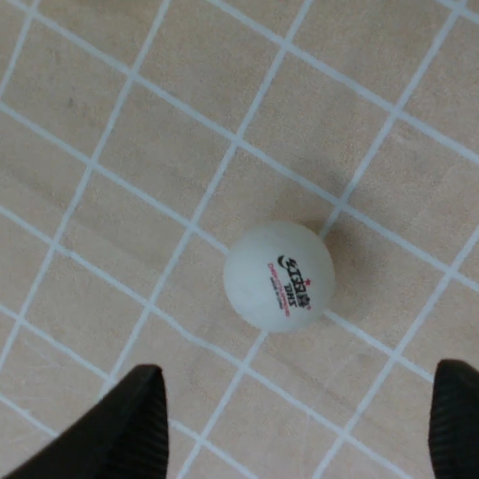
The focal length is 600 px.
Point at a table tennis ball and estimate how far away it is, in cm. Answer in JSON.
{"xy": [279, 267], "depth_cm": 20.0}
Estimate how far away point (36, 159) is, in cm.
25.3
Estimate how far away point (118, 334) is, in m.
0.260
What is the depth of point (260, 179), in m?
0.235
